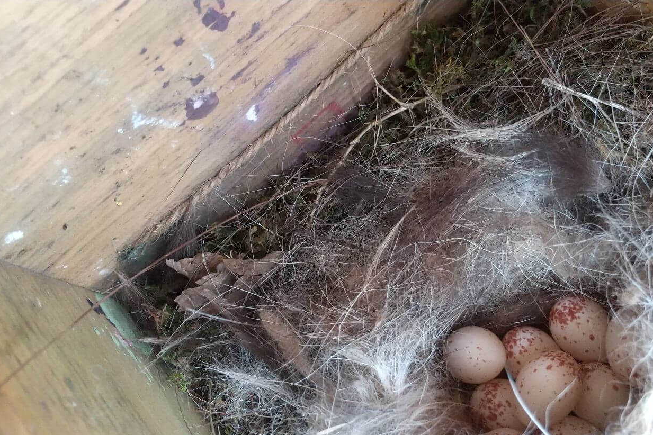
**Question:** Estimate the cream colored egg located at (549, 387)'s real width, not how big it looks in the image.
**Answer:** Just about 1.3 centimetres.

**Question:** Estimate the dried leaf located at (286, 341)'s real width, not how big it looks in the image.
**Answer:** Just about 0.5 centimetres.

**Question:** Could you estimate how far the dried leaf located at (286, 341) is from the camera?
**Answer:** 14.9 centimetres or so.

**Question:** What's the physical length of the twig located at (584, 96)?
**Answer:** Around 2.3 centimetres, longest side.

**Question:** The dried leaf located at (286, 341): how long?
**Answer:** I make the dried leaf located at (286, 341) about 1.8 centimetres.

